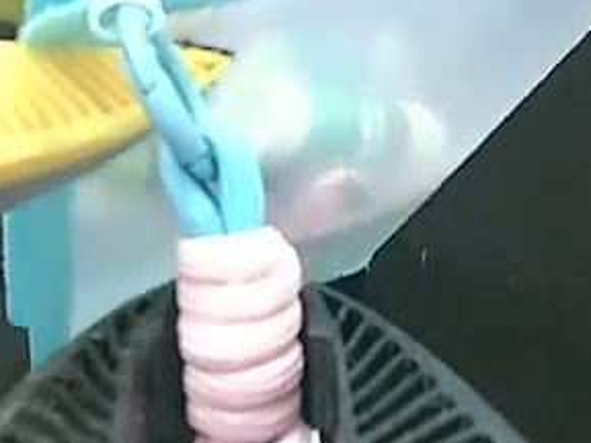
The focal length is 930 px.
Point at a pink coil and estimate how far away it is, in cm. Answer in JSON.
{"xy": [245, 357], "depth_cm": 12.0}
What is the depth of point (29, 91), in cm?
16.2
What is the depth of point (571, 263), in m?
0.352
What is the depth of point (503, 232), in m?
0.352
